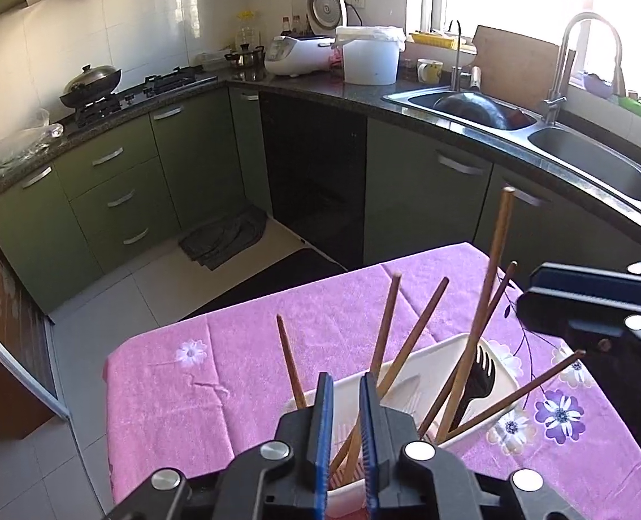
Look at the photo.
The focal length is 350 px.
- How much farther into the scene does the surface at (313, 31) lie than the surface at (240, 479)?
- 51.5in.
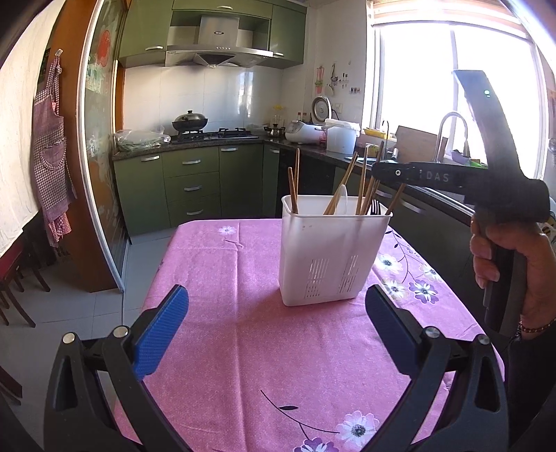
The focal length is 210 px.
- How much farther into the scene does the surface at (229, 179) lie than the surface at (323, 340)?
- 60.1in.
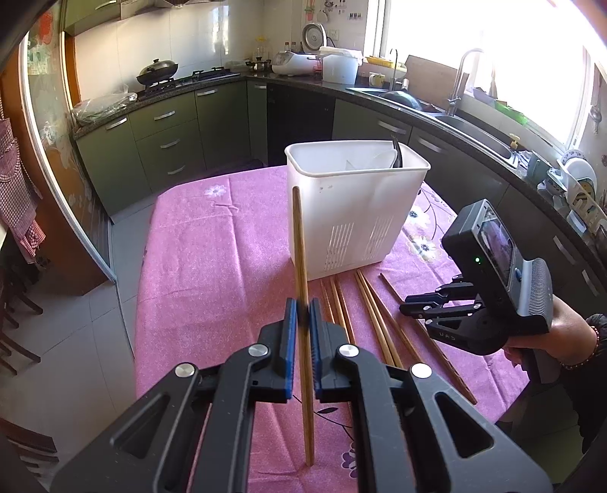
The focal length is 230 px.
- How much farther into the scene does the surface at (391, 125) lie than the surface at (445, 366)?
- 21.4in.
